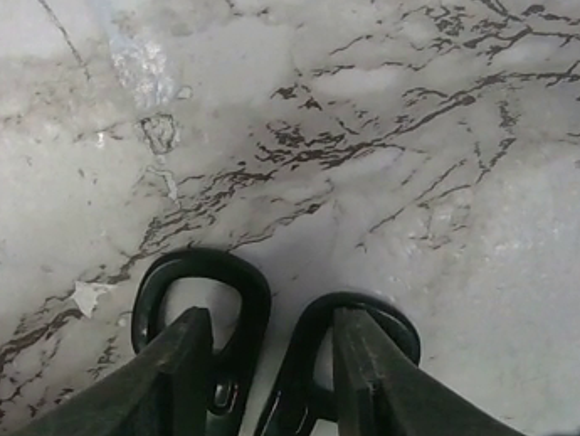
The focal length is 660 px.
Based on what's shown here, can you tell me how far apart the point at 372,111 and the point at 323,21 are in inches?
0.86

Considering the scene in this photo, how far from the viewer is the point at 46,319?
15.8 cm

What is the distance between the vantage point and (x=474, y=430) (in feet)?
0.255

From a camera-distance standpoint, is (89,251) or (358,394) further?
(89,251)

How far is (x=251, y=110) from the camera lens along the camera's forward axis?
145mm

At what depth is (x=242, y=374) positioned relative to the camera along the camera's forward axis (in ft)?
0.521

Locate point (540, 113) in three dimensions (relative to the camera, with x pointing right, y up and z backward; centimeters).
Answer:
(5.5, 2.3, -14.4)

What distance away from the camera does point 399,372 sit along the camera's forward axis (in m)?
0.101

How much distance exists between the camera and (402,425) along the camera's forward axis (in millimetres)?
81

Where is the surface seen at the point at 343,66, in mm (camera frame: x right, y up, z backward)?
(12, 32, -142)

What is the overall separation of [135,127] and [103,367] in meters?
0.060

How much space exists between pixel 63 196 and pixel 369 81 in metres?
0.073

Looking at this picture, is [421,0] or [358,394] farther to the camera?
[421,0]

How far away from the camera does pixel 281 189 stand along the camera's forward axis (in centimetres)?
14.9

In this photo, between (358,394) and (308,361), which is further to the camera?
(308,361)

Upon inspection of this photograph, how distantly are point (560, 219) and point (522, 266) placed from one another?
0.045ft

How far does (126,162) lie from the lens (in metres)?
0.148

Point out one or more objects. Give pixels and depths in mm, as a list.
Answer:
- zip pulls (300,396): 160 mm
